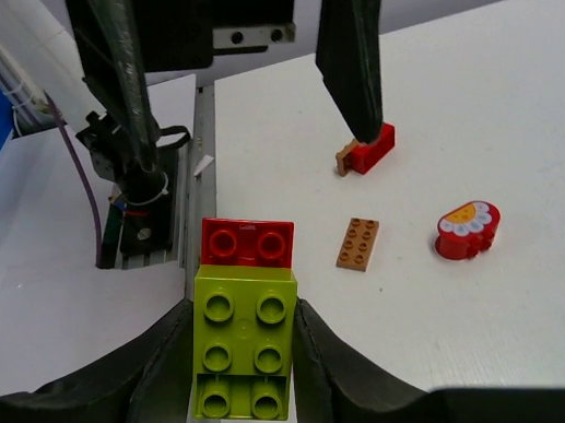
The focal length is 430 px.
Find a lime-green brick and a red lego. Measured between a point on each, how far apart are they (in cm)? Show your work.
Lime-green brick: at (245, 304), depth ≈ 13.3 cm
Red lego: at (233, 243), depth ≈ 14.9 cm
Offset across the image ≈ 2.0 cm
Depth offset = 14.9 - 13.3 = 1.6 cm
Total distance = √(offset across the image² + depth offset²) = √(2.0² + 1.6²) = 2.6 cm
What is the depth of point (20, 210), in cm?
67.1
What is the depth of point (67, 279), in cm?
55.7
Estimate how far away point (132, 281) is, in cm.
52.6
